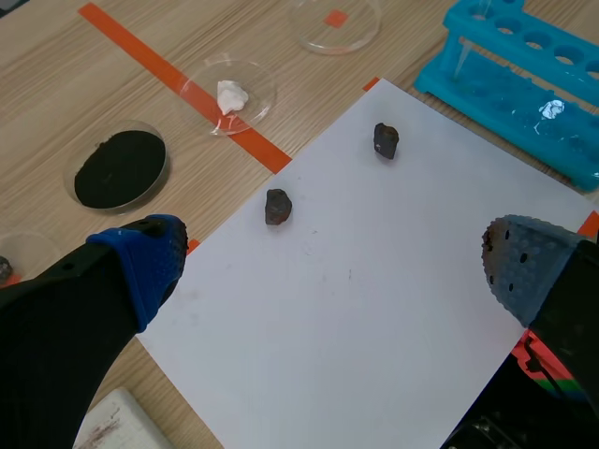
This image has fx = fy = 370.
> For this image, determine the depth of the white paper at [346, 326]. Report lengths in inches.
9.8 inches
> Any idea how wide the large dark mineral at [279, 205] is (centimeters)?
1.9 centimeters
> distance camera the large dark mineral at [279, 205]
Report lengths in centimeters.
26.9 centimeters
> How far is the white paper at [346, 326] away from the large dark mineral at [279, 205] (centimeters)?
9.8 centimeters
